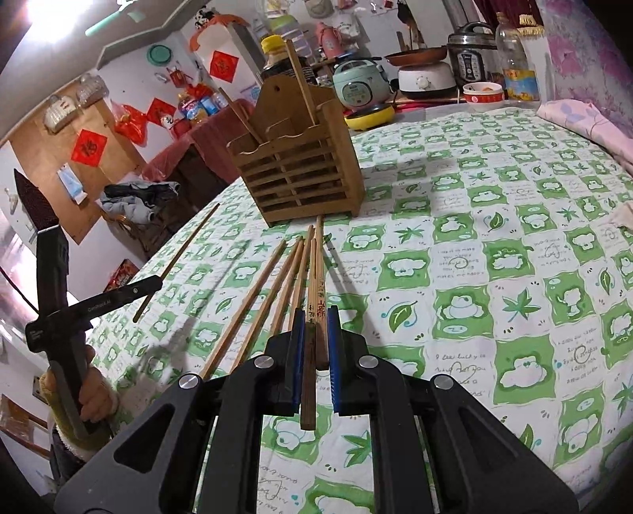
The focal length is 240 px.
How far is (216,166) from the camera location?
5.507 ft

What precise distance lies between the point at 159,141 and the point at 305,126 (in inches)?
105.40

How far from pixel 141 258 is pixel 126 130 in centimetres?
134.6

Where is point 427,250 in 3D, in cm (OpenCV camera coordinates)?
(9.9, -0.2, 20.3)

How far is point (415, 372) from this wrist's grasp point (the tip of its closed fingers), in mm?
72

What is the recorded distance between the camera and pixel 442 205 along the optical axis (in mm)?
240

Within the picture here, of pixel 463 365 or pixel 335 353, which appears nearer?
pixel 335 353

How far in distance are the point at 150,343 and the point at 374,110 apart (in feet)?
2.53

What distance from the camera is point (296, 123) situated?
0.29 metres

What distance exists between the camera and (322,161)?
0.26 metres

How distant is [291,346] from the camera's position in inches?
3.18

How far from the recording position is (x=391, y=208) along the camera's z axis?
275 mm

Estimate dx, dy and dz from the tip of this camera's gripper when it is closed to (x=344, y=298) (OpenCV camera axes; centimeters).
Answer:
(2.2, 0.2, 7.3)

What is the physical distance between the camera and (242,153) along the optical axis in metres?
0.29

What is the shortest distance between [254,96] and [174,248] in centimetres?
231.4

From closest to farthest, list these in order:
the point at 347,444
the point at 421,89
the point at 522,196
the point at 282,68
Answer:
the point at 347,444
the point at 522,196
the point at 282,68
the point at 421,89

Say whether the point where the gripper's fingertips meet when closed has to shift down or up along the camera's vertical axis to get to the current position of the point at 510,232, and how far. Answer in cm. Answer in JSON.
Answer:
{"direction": "up", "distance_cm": 5.5}

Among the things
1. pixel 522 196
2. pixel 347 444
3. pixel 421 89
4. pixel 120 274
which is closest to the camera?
pixel 347 444

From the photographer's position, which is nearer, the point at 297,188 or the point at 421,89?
the point at 297,188

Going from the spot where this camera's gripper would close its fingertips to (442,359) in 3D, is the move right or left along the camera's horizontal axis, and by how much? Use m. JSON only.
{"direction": "right", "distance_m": 0.078}

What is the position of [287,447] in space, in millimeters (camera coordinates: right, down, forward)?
(-19, 124, 118)

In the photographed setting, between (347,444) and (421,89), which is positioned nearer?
(347,444)

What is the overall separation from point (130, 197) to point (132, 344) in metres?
1.88

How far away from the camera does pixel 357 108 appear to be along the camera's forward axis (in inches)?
32.90

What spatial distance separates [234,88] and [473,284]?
2.79 metres

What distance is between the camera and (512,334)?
114 mm

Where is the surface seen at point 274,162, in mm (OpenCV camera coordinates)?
(-52, -111, 282)
